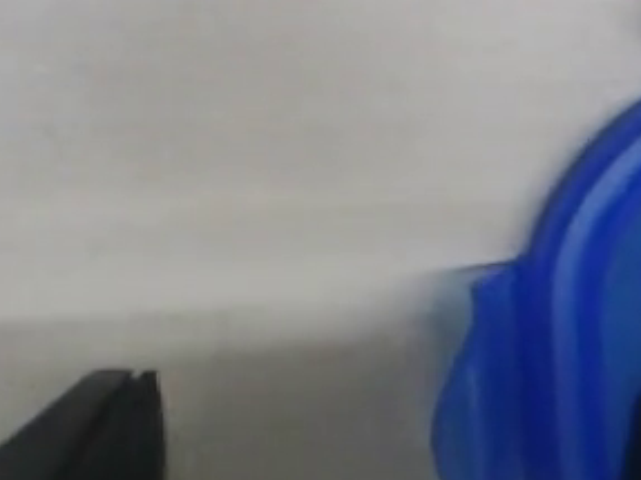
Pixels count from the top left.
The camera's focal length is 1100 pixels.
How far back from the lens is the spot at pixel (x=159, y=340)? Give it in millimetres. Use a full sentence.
Seen from the camera, the spot at pixel (x=159, y=340) lies at a depth of 158 millimetres.

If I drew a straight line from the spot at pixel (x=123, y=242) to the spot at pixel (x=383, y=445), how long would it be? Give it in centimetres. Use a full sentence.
The 3D distance between the spot at pixel (x=123, y=242) and the spot at pixel (x=383, y=445) comes to 4.7 centimetres.

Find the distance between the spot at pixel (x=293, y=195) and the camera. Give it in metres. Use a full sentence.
The spot at pixel (x=293, y=195) is at a depth of 0.155 metres.

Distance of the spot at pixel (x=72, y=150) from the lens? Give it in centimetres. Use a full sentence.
Looking through the camera, the spot at pixel (x=72, y=150) is about 15.3 centimetres away.

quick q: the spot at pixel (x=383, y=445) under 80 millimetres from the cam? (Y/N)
N

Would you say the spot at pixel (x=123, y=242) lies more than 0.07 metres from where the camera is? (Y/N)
Y

